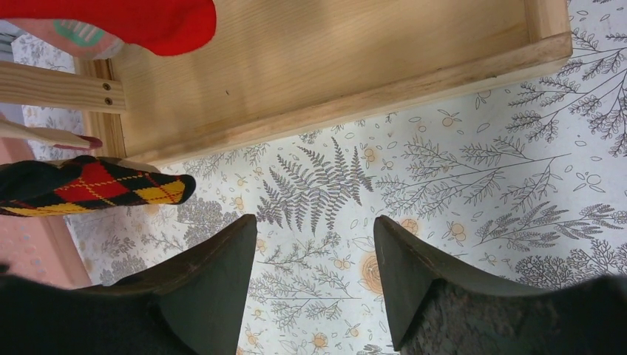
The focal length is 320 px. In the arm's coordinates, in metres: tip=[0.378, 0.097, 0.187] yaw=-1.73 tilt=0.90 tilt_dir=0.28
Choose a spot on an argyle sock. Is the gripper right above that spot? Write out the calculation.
Argyle sock: pixel (109, 185)
Spot straight below the gripper: (405, 186)
Gap right in the image ~ -0.168 m
Gap up in the image ~ 0.010 m
Image right, in the arm's axes = (cos(yaw), sin(yaw)) = (cos(-1.73), sin(-1.73)) = (-0.159, -0.987)
Image up, in the arm's axes = (-sin(yaw), cos(yaw)) = (0.987, -0.159)
Move = gap right * image right + gap up * image up = -0.168 * (-0.159, -0.987) + 0.010 * (0.987, -0.159) = (0.037, 0.164) m
New position = tip + move = (0.378, 0.097) + (0.037, 0.164) = (0.415, 0.261) m
Length of the move = sqrt(0.037**2 + 0.164**2) = 0.168 m
Lined up (within 0.02 m)? 0.168 >= 0.02, so no
